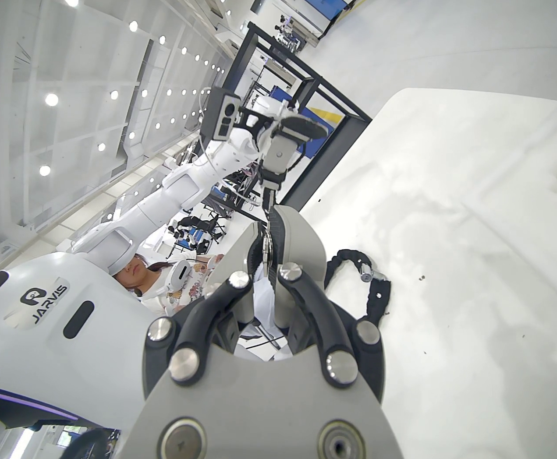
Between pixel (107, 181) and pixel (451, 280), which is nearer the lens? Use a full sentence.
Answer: Between pixel (451, 280) and pixel (107, 181), the one closer to the camera is pixel (451, 280).
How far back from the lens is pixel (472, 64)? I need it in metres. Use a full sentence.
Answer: The z-distance from the camera to pixel (472, 64) is 1.05 metres.
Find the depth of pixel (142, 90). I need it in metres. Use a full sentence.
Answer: The range from the camera to pixel (142, 90) is 3.92 metres.
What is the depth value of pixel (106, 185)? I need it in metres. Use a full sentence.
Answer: The camera's distance to pixel (106, 185) comes out to 4.20 metres.
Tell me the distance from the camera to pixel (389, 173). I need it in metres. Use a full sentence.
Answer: The camera is separated from pixel (389, 173) by 0.48 metres.
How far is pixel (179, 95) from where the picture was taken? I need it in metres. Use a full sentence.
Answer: From the viewpoint of this photo, pixel (179, 95) is 4.97 metres away.
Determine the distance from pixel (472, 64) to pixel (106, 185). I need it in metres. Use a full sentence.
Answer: distance from pixel (472, 64) to pixel (106, 185) is roughly 5.73 metres
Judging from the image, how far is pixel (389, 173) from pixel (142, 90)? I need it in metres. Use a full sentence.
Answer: The distance of pixel (389, 173) from pixel (142, 90) is about 5.33 metres.
